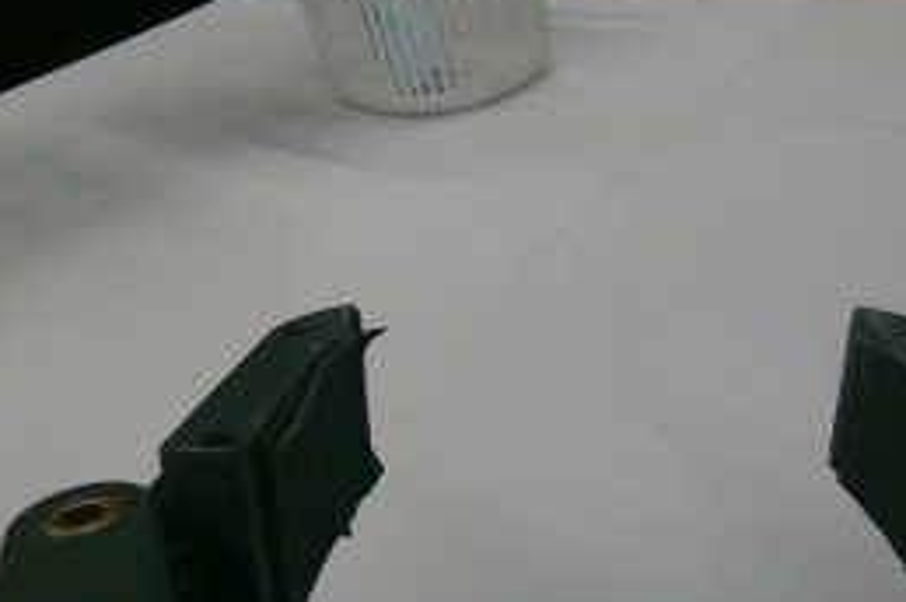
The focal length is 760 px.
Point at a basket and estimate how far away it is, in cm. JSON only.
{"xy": [477, 40], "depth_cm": 35.3}
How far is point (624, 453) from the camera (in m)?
0.190
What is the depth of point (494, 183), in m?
0.307
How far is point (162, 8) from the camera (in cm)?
80.1
